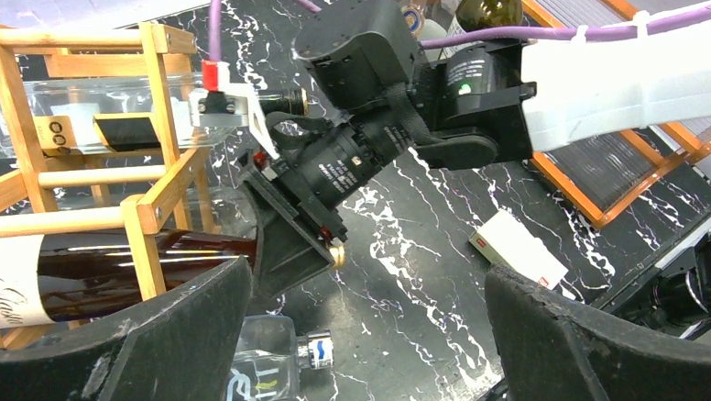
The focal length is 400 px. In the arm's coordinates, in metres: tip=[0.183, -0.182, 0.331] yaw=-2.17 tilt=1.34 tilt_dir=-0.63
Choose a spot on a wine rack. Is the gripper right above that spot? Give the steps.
Wine rack: at (150, 50)
Where the gripper would land: (326, 352)
Offset right in the image: about -0.153 m
Offset up in the image: about 0.195 m
Image right, in the arm's axes = (cos(yaw), sin(yaw)) = (cos(-2.17), sin(-2.17)) = (-0.564, -0.826)
Image up, in the arm's axes = (-sin(yaw), cos(yaw)) = (0.826, -0.564)
Move = offset right * image right + offset up * image up = -0.153 * (-0.564, -0.826) + 0.195 * (0.826, -0.564) = (0.247, 0.016) m
New position = tip + move = (0.183, -0.182) + (0.247, 0.016) = (0.430, -0.166) m
Distance to move = sqrt(0.247^2 + 0.016^2) = 0.248 m
Lined up (within 0.02 m)? 0.248 >= 0.02, so no
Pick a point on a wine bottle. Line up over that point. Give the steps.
Wine bottle: at (63, 279)
Where the gripper would land: (326, 352)
Offset right in the image: about -0.184 m
Offset up in the image: about 0.028 m
Image right, in the arm's axes = (cos(yaw), sin(yaw)) = (cos(-2.17), sin(-2.17)) = (-0.564, -0.826)
Image up, in the arm's axes = (-sin(yaw), cos(yaw)) = (0.826, -0.564)
Move = offset right * image right + offset up * image up = -0.184 * (-0.564, -0.826) + 0.028 * (0.826, -0.564) = (0.127, 0.136) m
New position = tip + move = (0.183, -0.182) + (0.127, 0.136) = (0.310, -0.046) m
Distance to move = sqrt(0.127^2 + 0.136^2) = 0.186 m
Lined up before moving (within 0.02 m)? 0.186 >= 0.02, so no
